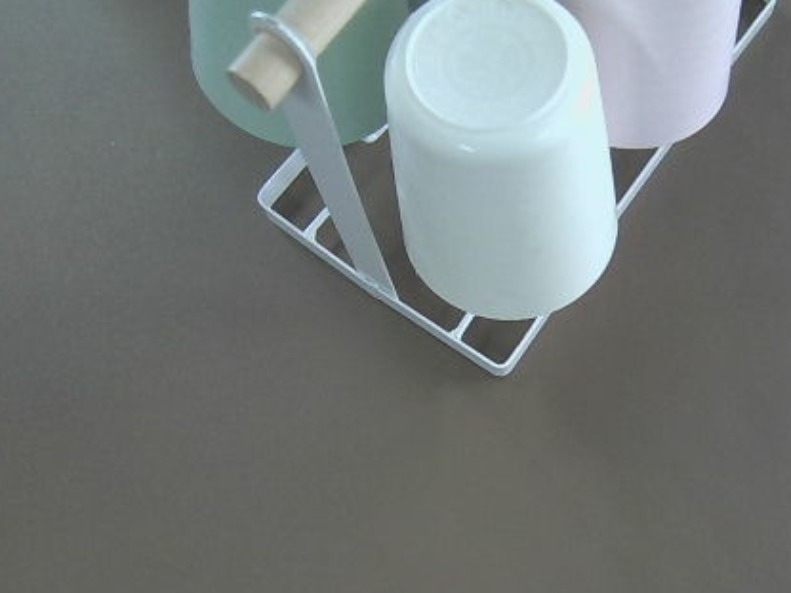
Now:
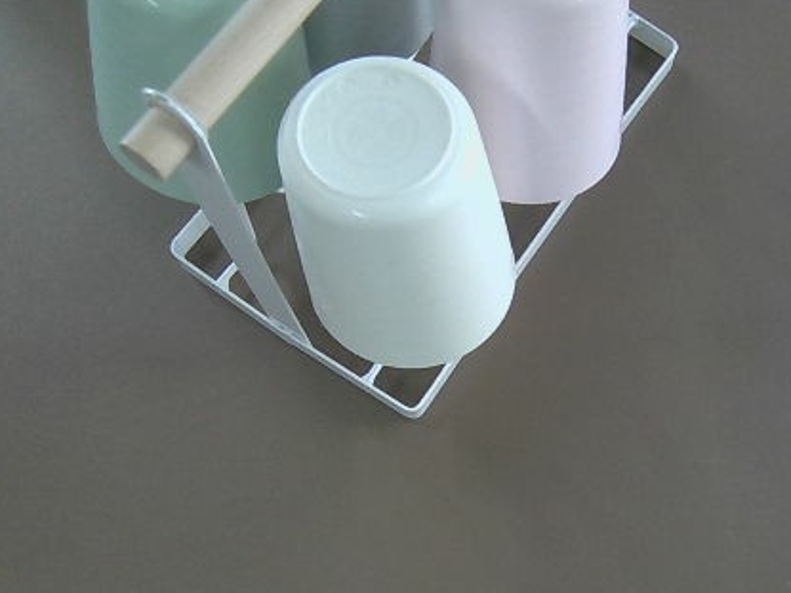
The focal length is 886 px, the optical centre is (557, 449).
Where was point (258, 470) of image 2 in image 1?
[344, 425]
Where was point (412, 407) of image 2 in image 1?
[500, 363]
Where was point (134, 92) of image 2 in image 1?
[235, 28]
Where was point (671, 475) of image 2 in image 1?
[767, 440]
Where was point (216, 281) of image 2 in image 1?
[303, 232]
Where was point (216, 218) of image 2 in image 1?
[314, 156]
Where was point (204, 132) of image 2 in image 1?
[313, 59]
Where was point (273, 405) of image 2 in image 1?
[359, 360]
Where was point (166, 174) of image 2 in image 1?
[273, 103]
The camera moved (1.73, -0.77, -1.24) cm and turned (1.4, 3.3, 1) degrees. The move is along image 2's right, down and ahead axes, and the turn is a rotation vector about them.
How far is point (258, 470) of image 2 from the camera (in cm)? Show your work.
In image 1: (344, 425)
Lens distortion: small
Without the rotation = (344, 425) rotated by (-1.4, -3.3, -1) degrees = (289, 451)
Parallax in x = 289 − 258 = 31 px
Pixels from centre = 289 − 557 = -268 px
Depth = (focal length × move right − pixels from centre × move ahead) / parallax = (886 × 1.73 − (-268) × (-1.24)) / 31 = (1532.78 − 332.32) / 31 = 1200.46 / 31 = 38.7 cm
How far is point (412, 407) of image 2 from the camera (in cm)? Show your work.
In image 1: (500, 363)
Lens distortion: small
Without the rotation = (500, 363) rotated by (-1.4, -3.3, -1) degrees = (447, 386)
Parallax in x = 447 − 412 = 35 px
Pixels from centre = 447 − 557 = -110 px
Depth = (focal length × move right − pixels from centre × move ahead) / parallax = (886 × 1.73 − (-110) × (-1.24)) / 35 = (1532.78 − 136.4) / 35 = 1396.38 / 35 = 39.9 cm
